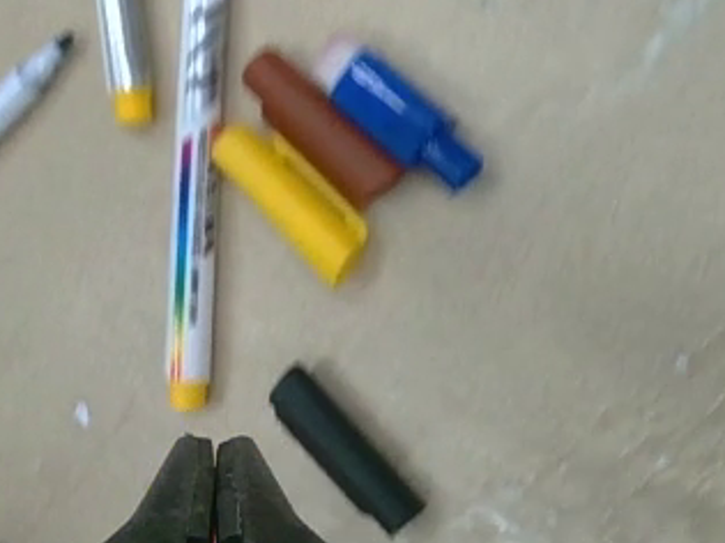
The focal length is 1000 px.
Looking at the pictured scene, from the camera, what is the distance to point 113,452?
24.7 centimetres

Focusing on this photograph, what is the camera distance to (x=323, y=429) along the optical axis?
8.50 inches

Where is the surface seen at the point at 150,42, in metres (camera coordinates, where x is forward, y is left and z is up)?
(0.238, 0.051, 0.054)

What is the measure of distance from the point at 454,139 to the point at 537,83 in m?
0.02

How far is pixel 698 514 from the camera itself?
198 millimetres

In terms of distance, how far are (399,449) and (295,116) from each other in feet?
0.25

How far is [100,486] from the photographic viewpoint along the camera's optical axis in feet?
0.82

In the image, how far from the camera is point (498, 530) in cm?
21.2

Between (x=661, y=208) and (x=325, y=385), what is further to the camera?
(x=325, y=385)

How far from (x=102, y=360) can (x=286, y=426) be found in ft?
0.19

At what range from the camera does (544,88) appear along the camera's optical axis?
20.5 centimetres

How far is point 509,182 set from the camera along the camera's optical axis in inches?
8.19

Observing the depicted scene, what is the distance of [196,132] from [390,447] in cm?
8.2

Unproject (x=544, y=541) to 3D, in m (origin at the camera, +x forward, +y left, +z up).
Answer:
(0.209, -0.037, -0.056)

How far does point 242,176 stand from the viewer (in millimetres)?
220

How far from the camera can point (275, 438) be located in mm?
230

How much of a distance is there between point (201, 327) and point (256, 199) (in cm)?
3.3

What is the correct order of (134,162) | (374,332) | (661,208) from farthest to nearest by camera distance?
1. (134,162)
2. (374,332)
3. (661,208)

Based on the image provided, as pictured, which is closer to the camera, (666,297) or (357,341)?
(666,297)

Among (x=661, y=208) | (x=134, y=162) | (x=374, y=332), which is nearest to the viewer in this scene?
(x=661, y=208)

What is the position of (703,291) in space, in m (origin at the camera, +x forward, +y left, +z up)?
(0.196, -0.063, -0.004)

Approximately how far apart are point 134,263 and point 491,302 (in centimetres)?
8.9
